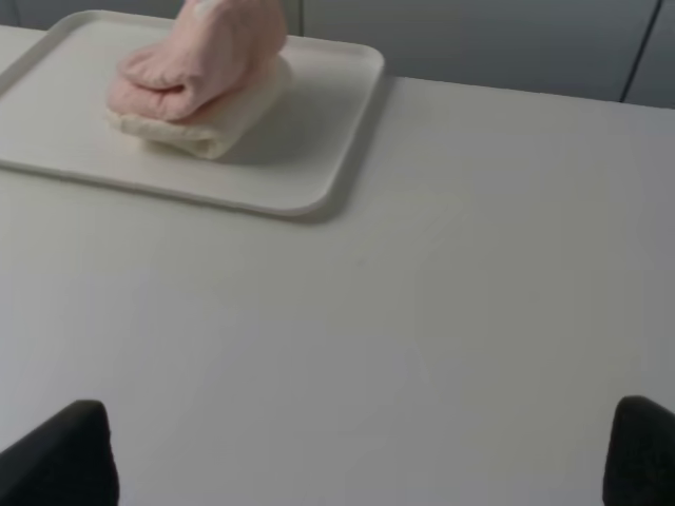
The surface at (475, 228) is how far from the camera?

From where the picture was taken, the surface at (475, 228) is about 50.4 cm away.

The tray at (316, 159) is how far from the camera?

From where the picture was taken, the tray at (316, 159) is about 56.5 cm away.

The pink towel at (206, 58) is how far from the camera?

From where the picture was taken, the pink towel at (206, 58) is about 51.6 cm away.

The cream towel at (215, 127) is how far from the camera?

From where the picture was taken, the cream towel at (215, 127) is about 54.7 cm away.

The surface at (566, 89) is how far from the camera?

From where the picture was taken, the surface at (566, 89) is about 71.5 cm away.

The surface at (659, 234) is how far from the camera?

From where the picture was taken, the surface at (659, 234) is about 50.2 cm away.

